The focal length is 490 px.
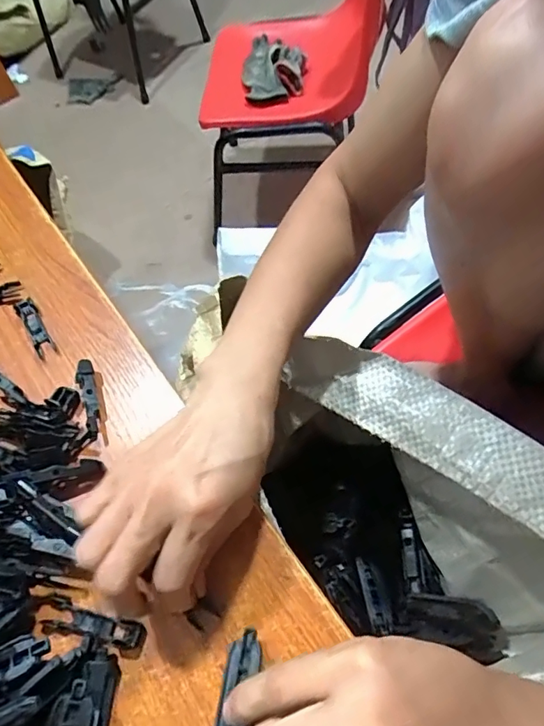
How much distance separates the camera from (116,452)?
0.316 meters

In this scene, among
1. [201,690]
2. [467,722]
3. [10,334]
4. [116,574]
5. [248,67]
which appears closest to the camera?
[467,722]

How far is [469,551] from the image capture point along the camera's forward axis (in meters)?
0.378

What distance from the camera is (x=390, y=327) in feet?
1.875

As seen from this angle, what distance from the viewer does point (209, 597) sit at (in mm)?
265

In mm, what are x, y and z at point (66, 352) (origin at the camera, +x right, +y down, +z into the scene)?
(-148, -7, 354)

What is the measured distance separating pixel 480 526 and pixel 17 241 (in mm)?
438

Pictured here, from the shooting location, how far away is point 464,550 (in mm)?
380

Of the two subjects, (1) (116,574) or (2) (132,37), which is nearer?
(1) (116,574)

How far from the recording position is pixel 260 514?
0.284 m

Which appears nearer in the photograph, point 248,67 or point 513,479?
point 513,479

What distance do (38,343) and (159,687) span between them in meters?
0.237

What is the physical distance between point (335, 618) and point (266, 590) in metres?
0.039

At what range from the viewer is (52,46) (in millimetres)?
1829

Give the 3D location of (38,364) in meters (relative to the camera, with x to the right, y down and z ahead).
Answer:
(-0.169, 0.001, 0.355)

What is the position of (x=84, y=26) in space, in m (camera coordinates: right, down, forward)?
(-0.738, -1.322, 1.927)

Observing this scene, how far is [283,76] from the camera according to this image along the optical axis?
3.219 ft

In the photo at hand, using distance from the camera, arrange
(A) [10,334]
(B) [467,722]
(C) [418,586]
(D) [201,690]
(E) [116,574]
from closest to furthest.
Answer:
(B) [467,722] → (E) [116,574] → (D) [201,690] → (A) [10,334] → (C) [418,586]

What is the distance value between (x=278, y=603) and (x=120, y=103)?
1.800 meters

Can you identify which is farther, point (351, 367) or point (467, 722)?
point (351, 367)

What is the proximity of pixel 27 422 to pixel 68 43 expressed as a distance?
6.941 ft

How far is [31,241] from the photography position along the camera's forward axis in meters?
0.410

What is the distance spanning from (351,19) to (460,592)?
1127 millimetres
